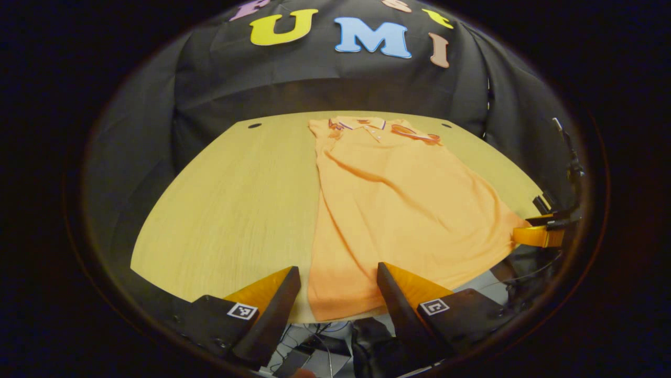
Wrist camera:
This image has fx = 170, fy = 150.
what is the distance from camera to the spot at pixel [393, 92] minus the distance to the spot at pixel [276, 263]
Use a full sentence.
The difference in camera distance, the spot at pixel [393, 92] minus the spot at pixel [276, 263], is 46.4 centimetres.
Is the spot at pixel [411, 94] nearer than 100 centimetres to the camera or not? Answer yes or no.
Yes.
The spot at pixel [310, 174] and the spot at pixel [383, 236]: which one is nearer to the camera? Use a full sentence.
Of the spot at pixel [310, 174] and the spot at pixel [383, 236], the camera is closer to the spot at pixel [383, 236].
